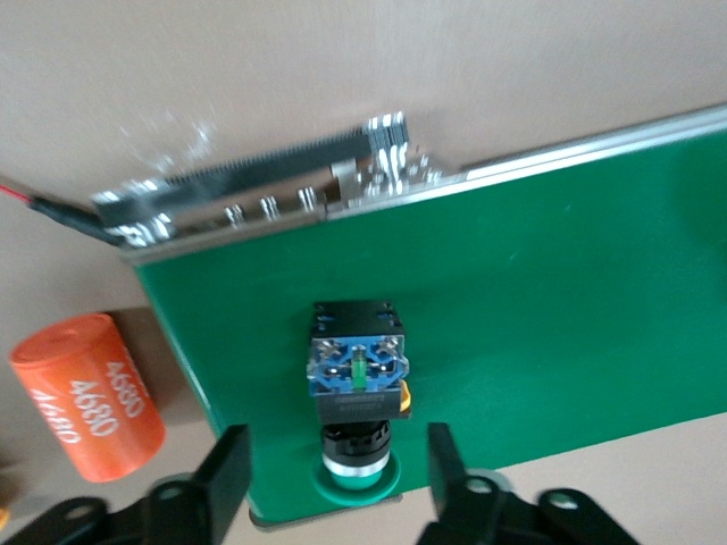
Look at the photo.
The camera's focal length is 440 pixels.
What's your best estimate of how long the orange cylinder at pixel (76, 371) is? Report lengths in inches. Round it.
4 in

